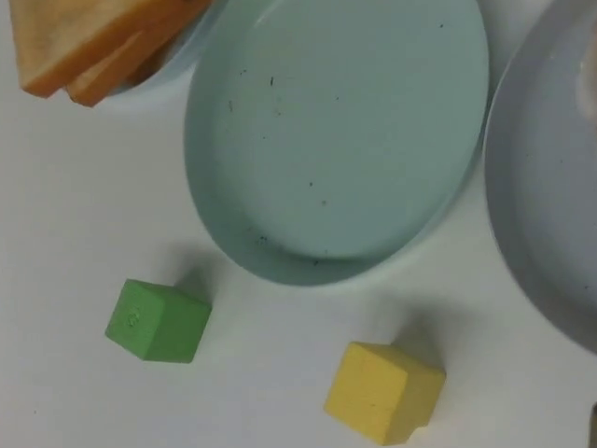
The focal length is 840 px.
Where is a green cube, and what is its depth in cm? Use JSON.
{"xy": [159, 317], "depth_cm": 44.7}
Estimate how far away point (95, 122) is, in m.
0.552
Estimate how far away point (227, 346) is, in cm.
46.3
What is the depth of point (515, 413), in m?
0.369
